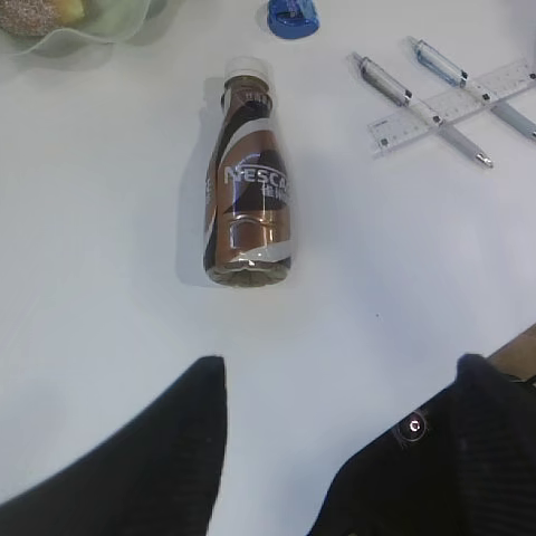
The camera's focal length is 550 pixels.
Set the gripper width for the bottle at column 247, row 254: how wide is it? (Unit: cm) -> 5.1
The bottle at column 247, row 254 and the ruler: which is further from the camera? -> ruler
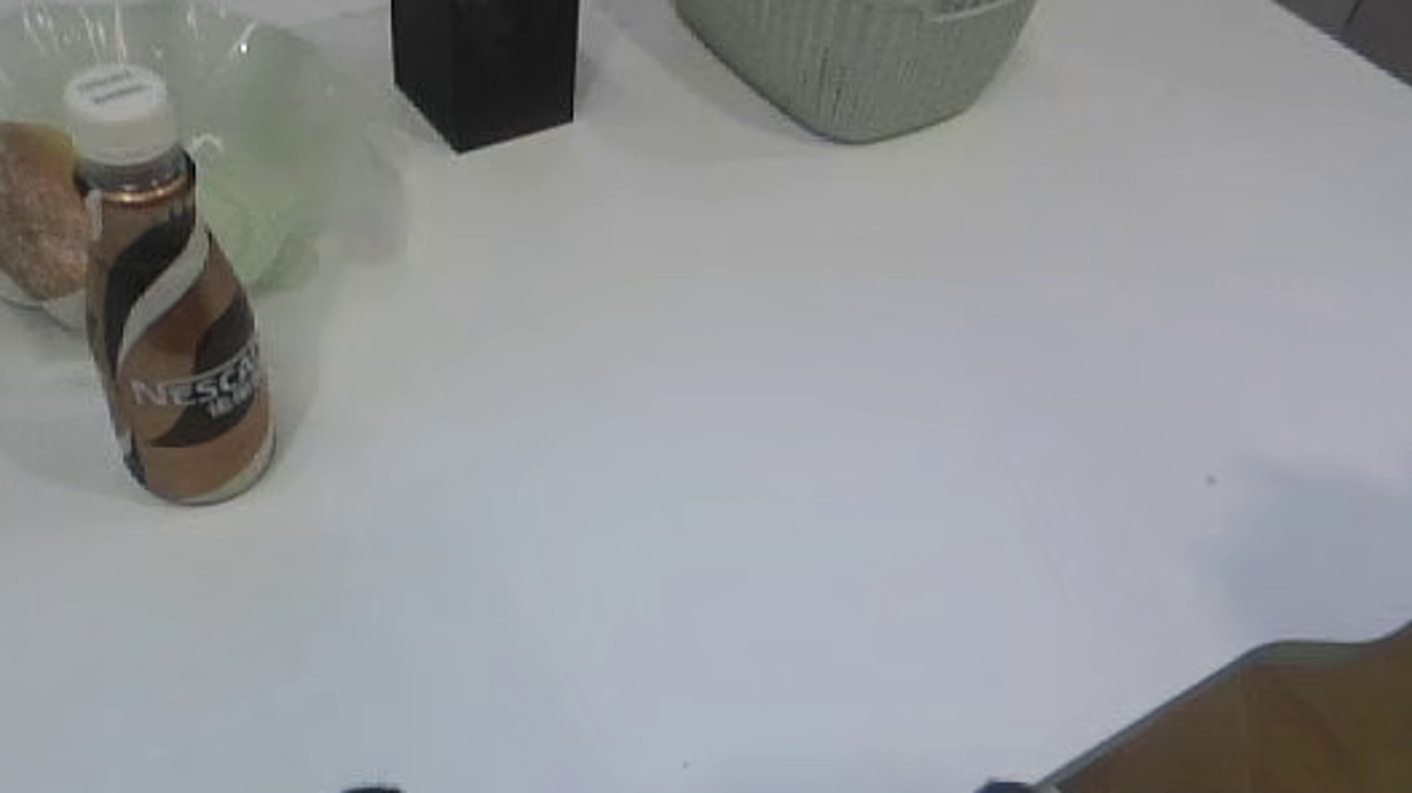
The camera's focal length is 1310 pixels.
The bottle and the pen holder at column 486, row 1: which is further from the camera? -> pen holder
